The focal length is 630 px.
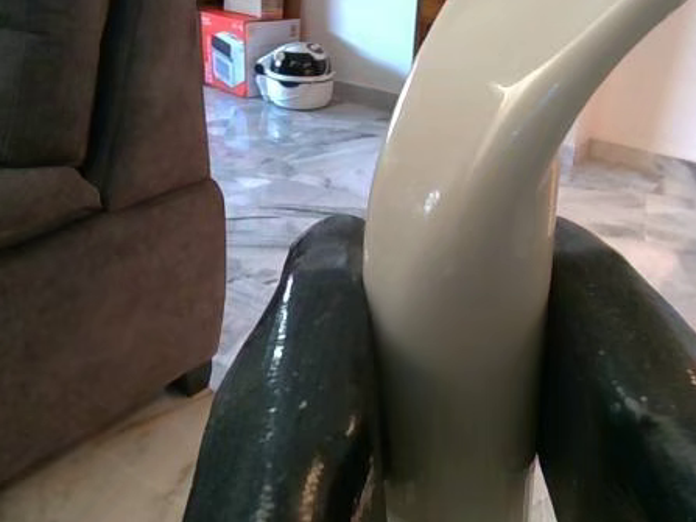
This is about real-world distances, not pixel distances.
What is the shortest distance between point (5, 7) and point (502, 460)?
91.6cm

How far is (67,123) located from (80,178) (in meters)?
0.073

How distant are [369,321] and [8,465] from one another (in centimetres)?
101.8

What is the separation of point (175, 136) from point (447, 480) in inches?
36.45

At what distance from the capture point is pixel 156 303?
39.20 inches

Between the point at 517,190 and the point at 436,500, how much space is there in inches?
1.60

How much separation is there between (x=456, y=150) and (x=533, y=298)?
17mm

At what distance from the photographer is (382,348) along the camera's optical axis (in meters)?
0.070

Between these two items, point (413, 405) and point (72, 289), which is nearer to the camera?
point (413, 405)

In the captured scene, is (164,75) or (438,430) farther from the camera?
(164,75)

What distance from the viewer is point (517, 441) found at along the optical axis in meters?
0.076

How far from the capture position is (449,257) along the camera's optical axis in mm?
61

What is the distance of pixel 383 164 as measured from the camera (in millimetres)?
71

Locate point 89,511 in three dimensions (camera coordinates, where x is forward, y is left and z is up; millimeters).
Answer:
(1002, 402, -390)

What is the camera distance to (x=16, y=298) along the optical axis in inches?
32.62

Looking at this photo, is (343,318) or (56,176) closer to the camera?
(343,318)

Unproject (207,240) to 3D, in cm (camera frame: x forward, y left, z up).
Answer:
(102.7, 22.6, 3.3)

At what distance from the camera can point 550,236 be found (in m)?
0.062

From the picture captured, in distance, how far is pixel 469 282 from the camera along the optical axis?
6.1 cm

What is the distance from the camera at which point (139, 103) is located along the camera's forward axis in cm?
88.3

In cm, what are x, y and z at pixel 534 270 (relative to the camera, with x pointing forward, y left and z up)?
(6.2, -1.9, -0.1)
